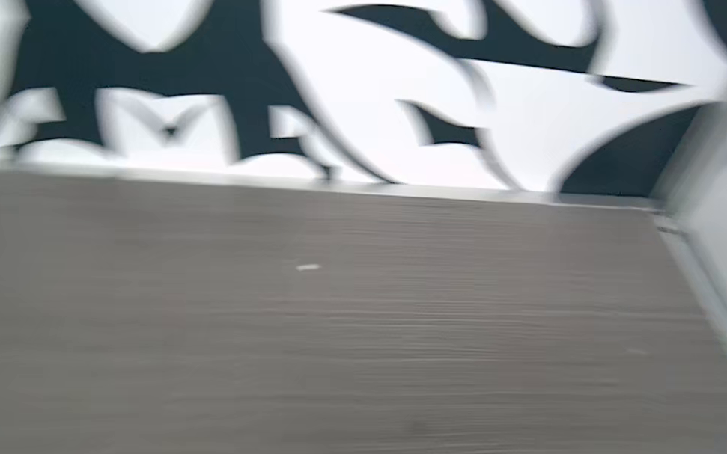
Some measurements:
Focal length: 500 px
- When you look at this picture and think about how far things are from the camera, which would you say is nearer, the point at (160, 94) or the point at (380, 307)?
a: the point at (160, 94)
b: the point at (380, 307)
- b
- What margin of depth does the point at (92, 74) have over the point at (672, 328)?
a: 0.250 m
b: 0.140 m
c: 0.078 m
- c
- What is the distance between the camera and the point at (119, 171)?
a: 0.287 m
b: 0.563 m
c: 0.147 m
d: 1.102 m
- b
